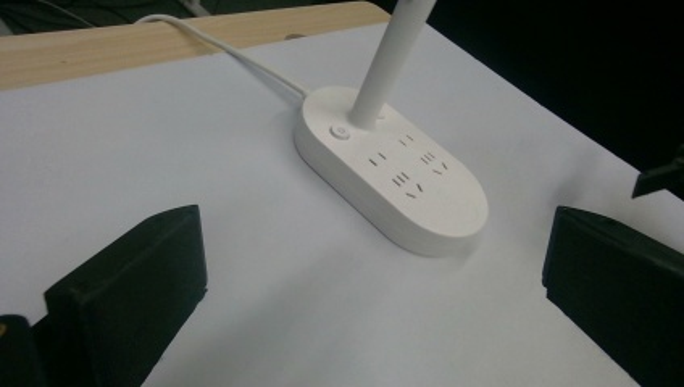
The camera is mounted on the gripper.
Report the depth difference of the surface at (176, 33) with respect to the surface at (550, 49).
around -34.6 cm
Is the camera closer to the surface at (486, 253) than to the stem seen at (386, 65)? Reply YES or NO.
NO
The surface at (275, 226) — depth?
around 24.1 cm
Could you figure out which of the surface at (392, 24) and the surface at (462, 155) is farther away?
the surface at (462, 155)
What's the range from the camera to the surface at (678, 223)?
around 43.1 cm
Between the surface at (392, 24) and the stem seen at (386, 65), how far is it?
around 2.7 cm
